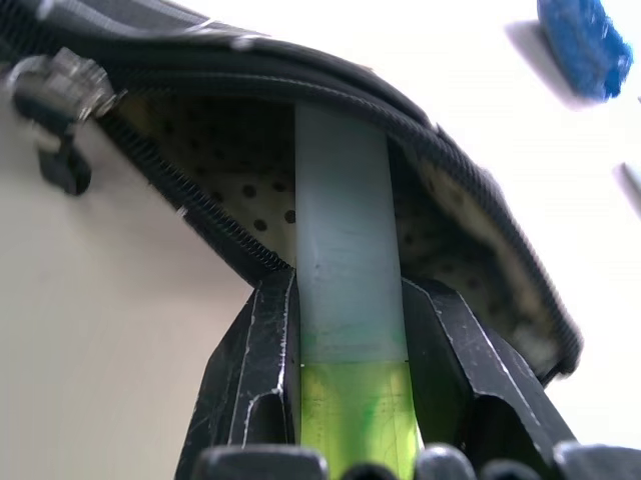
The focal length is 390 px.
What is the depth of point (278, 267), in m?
0.096
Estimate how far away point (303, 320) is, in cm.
8.4
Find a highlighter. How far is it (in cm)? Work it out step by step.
Pixel: (345, 291)
Edges: (300, 294), (401, 291)
Span in the image = sqrt((401 - 300)**2 + (294 - 291)**2) = 101 px
Real span ~ 2.2 cm
Distance from the camera = focal length * real span / span in the image = 390 * 2.2 / 101 = 8.5 cm
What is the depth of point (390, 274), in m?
0.088
